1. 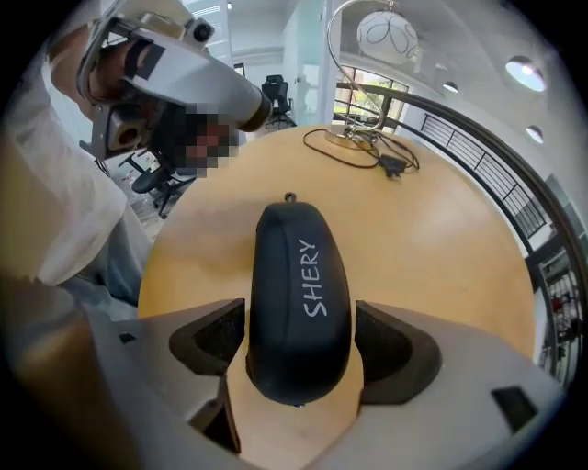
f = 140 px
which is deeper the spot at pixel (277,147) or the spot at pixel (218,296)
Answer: the spot at pixel (277,147)
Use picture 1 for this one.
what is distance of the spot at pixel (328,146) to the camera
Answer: 30.6cm
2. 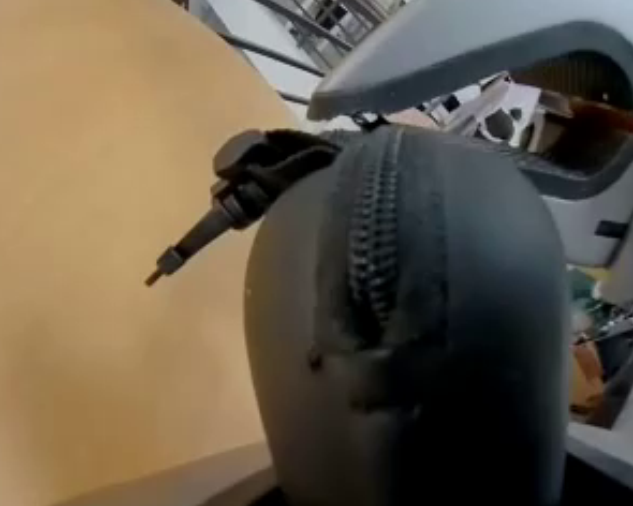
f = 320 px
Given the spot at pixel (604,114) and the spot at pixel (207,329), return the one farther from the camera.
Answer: the spot at pixel (207,329)
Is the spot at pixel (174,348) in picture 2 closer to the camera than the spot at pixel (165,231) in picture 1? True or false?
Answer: false
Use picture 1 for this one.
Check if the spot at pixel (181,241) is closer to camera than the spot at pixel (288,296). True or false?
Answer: false
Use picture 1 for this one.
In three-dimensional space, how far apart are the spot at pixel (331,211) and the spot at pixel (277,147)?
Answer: 24.1cm
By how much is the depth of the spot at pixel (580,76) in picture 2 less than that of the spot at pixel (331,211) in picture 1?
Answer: 11.7cm
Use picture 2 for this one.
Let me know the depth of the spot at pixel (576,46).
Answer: 5.6cm
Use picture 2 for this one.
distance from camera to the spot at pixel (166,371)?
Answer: 24.2cm
